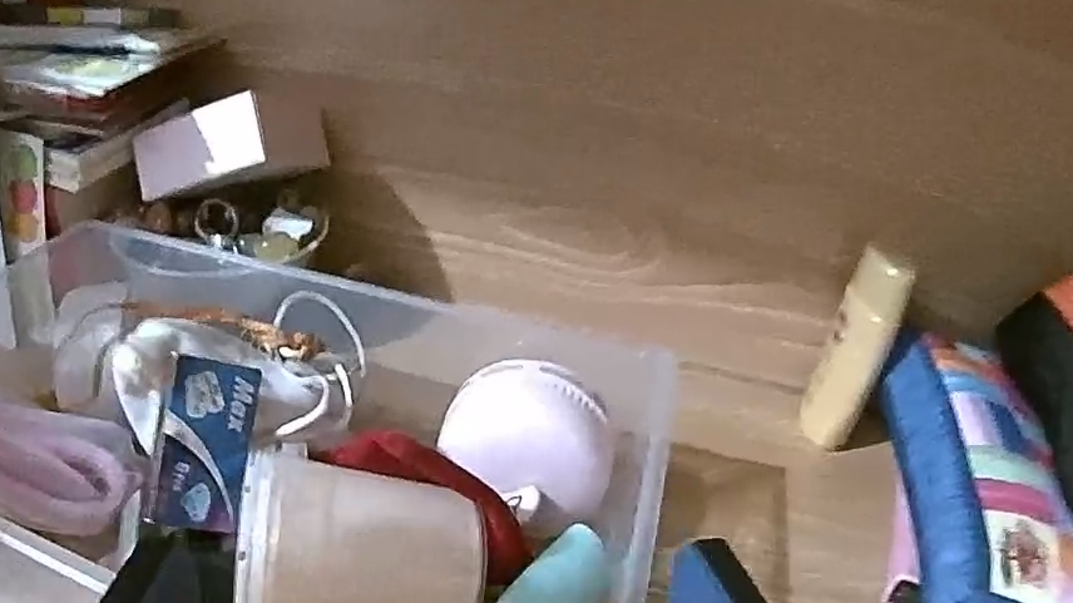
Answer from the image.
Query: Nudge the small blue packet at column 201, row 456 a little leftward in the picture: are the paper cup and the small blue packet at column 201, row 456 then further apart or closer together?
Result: Further apart.
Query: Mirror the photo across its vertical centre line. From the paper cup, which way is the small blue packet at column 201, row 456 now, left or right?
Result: Right.
